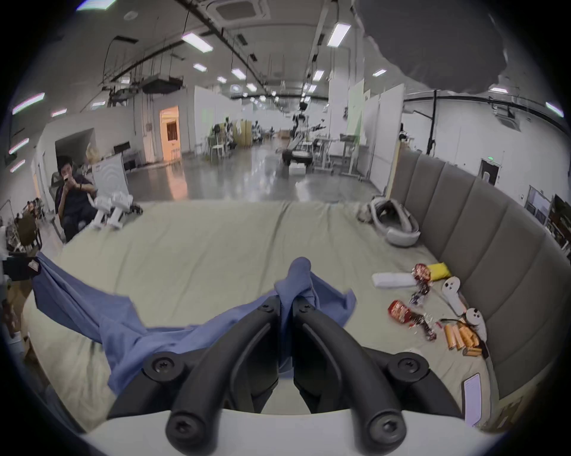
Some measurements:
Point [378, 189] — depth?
About 2.61 meters from the camera.

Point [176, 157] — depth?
About 5.53 meters from the camera.

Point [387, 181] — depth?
About 2.21 meters from the camera.

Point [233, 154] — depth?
About 5.37 meters from the camera.

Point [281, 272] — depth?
About 0.47 meters from the camera.

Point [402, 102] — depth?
About 1.50 meters from the camera.

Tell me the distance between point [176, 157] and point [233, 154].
It comes to 2.61 meters.

